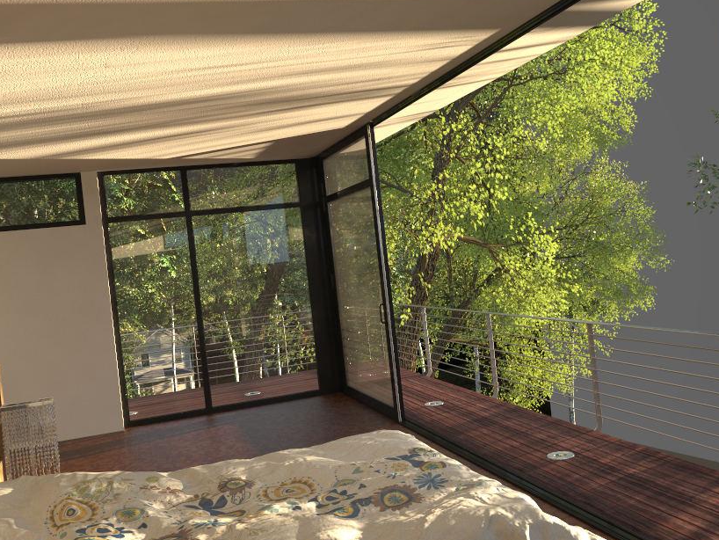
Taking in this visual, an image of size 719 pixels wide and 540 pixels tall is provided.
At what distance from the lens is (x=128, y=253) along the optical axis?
7695mm

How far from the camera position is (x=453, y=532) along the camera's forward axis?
2.27 metres

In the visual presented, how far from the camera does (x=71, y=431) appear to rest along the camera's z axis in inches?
293

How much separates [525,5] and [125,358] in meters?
5.60

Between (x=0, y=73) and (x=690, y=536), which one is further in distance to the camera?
(x=690, y=536)

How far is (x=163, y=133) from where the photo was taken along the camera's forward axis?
4.41m

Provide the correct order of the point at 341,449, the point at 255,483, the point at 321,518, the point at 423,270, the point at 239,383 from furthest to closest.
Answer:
the point at 423,270 → the point at 239,383 → the point at 341,449 → the point at 255,483 → the point at 321,518

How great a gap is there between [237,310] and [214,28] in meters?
5.58

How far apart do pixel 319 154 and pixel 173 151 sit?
2.90 metres

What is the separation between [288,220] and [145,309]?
1.67m

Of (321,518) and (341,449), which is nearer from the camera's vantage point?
(321,518)

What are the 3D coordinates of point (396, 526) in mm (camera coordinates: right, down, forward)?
(113, 774, 2370)

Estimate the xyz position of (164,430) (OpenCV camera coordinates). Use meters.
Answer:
(-1.79, 1.48, 7.33)

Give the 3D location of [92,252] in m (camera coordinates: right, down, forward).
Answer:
(-2.52, -0.17, 7.50)

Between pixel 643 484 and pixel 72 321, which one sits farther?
pixel 72 321

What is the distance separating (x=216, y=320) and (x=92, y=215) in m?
1.56

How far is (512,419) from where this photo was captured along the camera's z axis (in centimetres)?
606

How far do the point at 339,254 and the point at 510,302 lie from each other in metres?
5.95

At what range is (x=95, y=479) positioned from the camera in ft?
9.84

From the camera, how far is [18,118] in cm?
319

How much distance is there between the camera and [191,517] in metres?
2.74

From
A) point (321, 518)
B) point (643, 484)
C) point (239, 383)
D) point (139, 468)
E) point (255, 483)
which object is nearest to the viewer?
point (321, 518)

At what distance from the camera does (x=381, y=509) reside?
8.64ft
